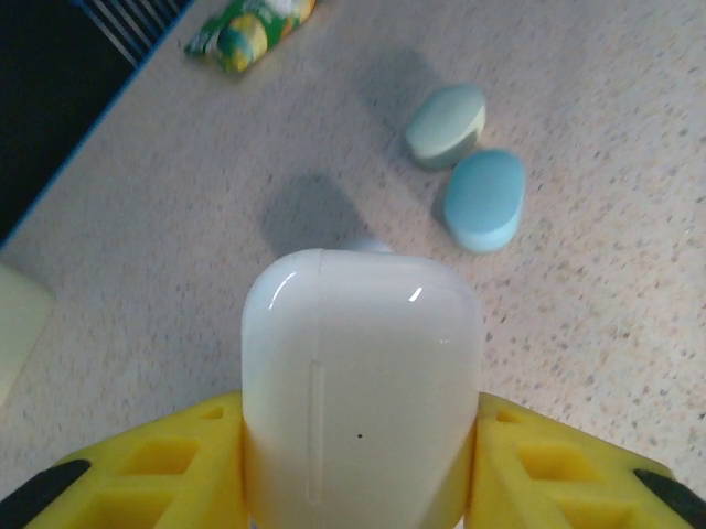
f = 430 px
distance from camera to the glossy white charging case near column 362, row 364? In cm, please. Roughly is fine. 7 cm.
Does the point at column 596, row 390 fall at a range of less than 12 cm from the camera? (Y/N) N.
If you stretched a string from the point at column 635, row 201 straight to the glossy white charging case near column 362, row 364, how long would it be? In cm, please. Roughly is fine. 22 cm.
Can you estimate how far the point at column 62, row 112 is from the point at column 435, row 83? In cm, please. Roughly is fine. 43 cm.
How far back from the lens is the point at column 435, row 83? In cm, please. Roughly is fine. 33 cm.
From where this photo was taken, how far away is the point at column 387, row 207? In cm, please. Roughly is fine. 28 cm.
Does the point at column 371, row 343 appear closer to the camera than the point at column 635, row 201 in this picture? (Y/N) Y.
